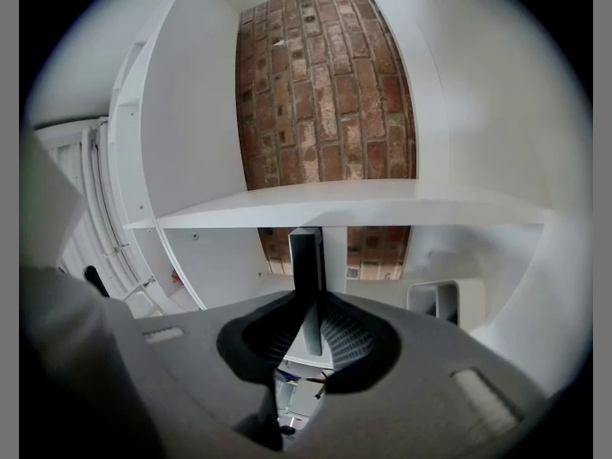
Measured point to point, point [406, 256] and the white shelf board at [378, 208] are 34.7 cm apart.
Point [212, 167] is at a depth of 25.1 cm.
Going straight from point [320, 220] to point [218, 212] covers 8.7 cm.
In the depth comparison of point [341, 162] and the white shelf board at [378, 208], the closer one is the white shelf board at [378, 208].
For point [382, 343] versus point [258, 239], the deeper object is point [258, 239].
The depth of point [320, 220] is 8.5 cm.
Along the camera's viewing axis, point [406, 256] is 31.5 cm out.
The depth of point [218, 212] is 10.4 cm.
